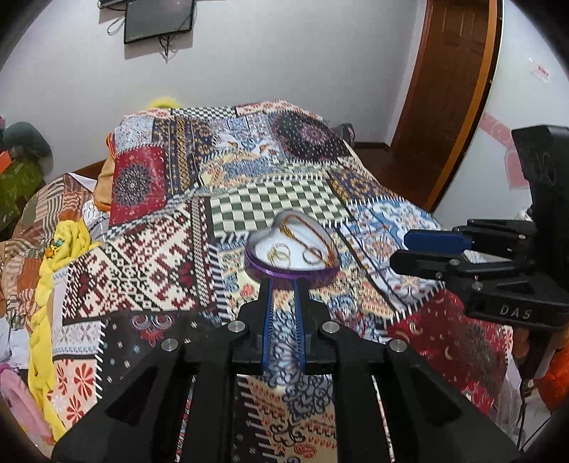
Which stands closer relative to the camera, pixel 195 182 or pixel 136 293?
pixel 136 293

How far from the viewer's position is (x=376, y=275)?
0.820 ft

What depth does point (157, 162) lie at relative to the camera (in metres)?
0.463

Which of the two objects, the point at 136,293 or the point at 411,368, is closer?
the point at 411,368

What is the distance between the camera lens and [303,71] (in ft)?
4.000

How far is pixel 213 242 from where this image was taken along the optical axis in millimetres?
254

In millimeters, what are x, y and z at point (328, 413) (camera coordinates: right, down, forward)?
(34, 145, 125)

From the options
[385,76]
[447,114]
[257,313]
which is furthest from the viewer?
[385,76]

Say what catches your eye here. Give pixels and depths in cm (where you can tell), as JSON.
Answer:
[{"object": "heart-shaped tin", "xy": [291, 245], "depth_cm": 24.4}, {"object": "hoop", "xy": [312, 256]}, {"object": "chain", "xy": [320, 235]}]

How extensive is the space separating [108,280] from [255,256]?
7.22 inches

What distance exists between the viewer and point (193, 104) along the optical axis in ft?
3.655

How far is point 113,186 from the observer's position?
42.3 centimetres

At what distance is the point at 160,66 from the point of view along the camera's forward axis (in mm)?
833

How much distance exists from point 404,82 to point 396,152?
736 mm

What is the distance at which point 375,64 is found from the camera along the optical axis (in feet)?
4.322

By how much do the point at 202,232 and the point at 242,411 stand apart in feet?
0.687

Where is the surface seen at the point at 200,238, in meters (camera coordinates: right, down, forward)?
(-0.106, 0.011, 0.257)

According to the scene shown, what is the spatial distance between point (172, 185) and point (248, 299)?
1.311 ft
